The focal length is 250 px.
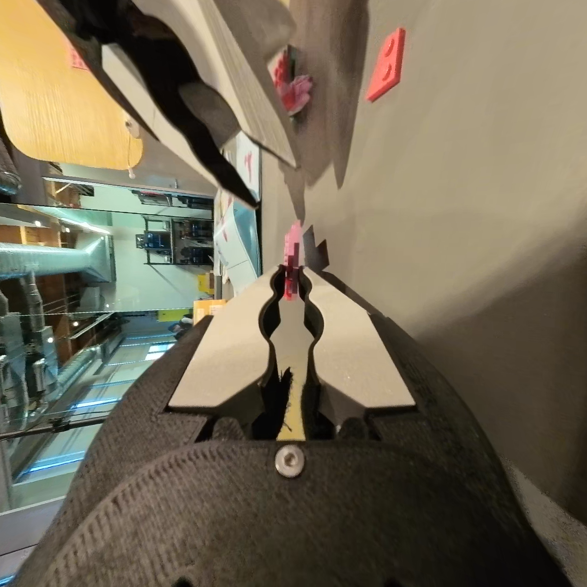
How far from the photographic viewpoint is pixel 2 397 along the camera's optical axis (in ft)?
8.951

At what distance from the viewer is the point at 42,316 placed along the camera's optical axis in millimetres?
3596

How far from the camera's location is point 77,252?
4.859m

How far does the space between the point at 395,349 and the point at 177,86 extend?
169 mm

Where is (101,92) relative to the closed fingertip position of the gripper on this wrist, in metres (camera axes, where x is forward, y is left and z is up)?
(0.295, 0.350, 0.349)

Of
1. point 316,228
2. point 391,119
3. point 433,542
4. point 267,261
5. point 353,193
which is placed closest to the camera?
point 433,542

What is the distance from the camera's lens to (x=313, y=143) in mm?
154

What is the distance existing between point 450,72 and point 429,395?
0.096 m

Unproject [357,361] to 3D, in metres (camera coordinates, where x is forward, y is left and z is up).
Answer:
(0.077, -0.020, -0.021)

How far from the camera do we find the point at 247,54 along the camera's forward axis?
3.64 inches

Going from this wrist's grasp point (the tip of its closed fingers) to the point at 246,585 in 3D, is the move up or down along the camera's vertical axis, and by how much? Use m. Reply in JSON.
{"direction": "down", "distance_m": 0.058}

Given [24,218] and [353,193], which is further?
[24,218]

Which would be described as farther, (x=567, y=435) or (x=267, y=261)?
(x=267, y=261)

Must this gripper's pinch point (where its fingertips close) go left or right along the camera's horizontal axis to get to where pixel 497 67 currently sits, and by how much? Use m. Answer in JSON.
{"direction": "right", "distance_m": 0.053}

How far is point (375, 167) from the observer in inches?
4.13

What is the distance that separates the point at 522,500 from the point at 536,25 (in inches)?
4.43

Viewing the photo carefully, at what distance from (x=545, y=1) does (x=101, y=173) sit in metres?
4.716

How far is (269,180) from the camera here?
237 mm

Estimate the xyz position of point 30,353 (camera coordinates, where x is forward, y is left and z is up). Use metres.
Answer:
(3.412, 3.641, -0.828)

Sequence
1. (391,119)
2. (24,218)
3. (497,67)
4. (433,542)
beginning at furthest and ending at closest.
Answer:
(24,218) > (391,119) > (497,67) > (433,542)

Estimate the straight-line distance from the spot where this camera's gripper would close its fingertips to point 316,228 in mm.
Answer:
29

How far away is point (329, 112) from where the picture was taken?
137mm

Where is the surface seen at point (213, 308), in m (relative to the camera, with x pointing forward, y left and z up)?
(0.437, 0.142, -0.026)

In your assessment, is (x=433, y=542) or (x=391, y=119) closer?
(x=433, y=542)

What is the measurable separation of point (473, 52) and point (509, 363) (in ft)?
0.280

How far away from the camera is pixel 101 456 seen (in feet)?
0.177

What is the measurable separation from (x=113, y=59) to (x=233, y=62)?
7.7 cm
